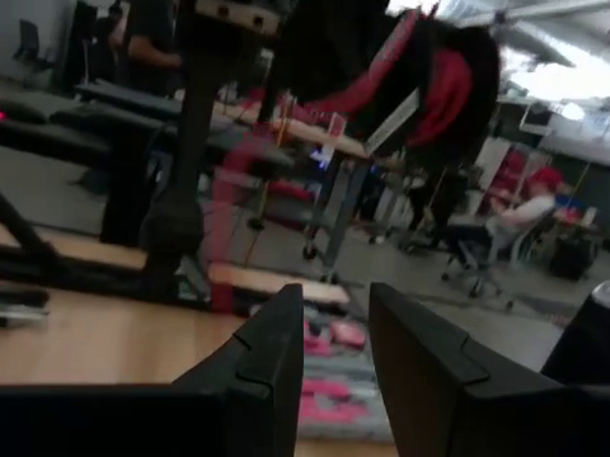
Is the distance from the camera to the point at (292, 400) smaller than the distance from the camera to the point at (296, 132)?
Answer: yes
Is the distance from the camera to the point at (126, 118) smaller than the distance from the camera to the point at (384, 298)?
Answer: no
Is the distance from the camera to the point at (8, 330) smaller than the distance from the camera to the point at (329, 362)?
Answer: yes
